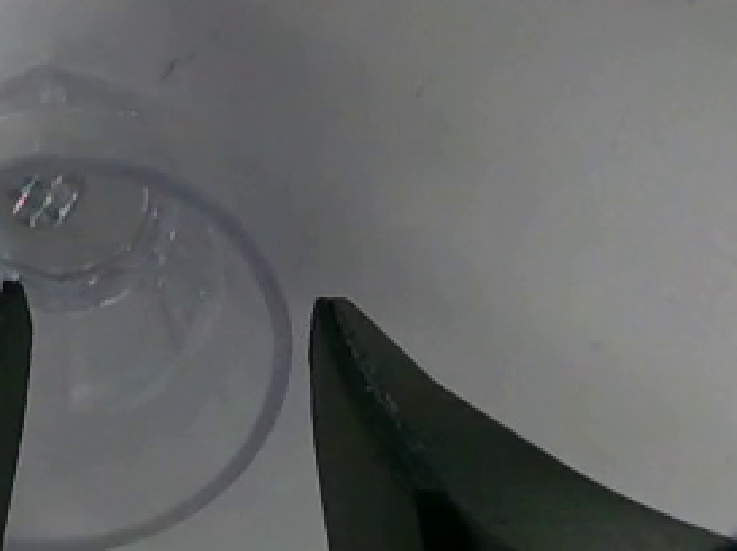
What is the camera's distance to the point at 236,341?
0.227 m

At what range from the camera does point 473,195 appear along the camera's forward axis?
0.231 metres

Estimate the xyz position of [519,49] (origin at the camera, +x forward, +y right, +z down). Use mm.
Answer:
(219, 30, -46)

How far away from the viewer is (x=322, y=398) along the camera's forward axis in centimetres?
13.8

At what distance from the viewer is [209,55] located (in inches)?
7.92

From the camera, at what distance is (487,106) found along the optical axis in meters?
0.222

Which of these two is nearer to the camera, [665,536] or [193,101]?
[665,536]

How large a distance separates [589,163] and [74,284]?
4.44 inches

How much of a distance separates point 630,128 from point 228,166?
3.42 inches

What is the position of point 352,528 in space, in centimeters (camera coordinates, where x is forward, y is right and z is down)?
(11.1, -0.2, 2.6)

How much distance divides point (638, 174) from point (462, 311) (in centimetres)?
4.8

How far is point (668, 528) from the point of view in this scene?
0.079m

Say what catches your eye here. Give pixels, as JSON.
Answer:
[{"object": "clear glass tumbler", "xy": [60, 347]}]

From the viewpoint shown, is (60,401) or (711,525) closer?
(60,401)

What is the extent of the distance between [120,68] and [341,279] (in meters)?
0.067

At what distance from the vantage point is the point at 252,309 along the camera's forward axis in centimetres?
22.5

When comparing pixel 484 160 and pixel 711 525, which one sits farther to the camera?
pixel 711 525

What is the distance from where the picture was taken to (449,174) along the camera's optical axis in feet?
0.744
